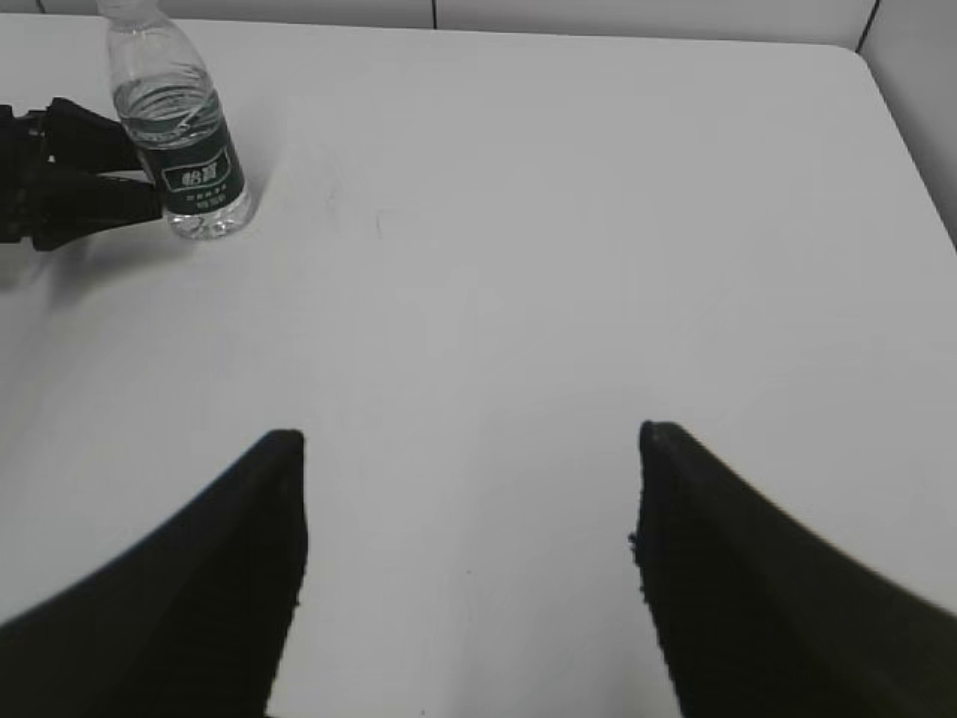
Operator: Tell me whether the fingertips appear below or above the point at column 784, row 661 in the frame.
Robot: Above.
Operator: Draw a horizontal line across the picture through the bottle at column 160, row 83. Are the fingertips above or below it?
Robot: Below.
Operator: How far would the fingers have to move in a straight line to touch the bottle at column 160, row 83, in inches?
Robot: Approx. 15.1 inches.
